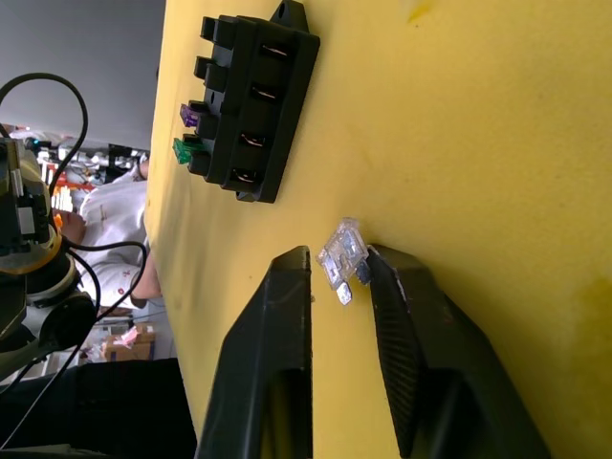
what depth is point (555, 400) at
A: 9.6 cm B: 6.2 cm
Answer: B
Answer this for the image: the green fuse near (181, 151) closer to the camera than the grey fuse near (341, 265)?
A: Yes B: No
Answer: B
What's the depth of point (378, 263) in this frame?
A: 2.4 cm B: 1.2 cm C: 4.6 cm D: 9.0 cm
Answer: D
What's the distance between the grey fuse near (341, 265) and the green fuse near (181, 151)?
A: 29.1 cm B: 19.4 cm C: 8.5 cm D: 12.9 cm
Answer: C
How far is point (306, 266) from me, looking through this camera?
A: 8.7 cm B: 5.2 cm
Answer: A
